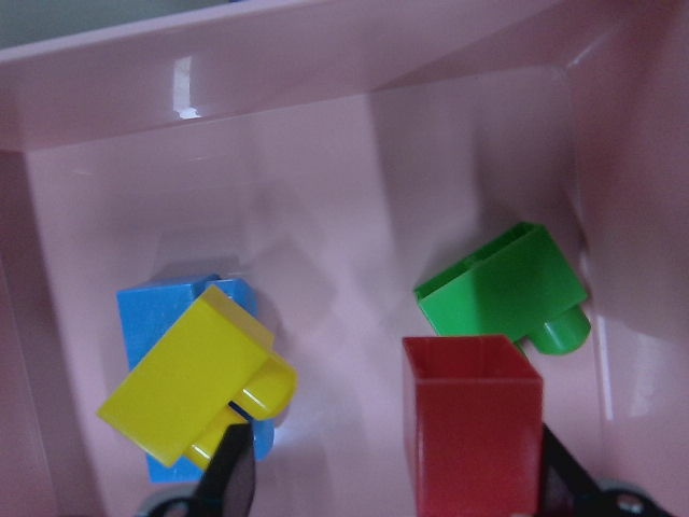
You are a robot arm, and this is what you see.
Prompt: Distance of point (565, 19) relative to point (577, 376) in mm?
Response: 164

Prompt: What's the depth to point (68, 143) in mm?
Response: 254

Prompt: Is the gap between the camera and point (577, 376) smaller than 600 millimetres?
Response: Yes.

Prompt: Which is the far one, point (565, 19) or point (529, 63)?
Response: point (529, 63)

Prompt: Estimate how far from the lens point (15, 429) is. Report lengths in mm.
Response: 269

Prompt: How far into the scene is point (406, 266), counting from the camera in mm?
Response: 249

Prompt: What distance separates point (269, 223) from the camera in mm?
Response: 252

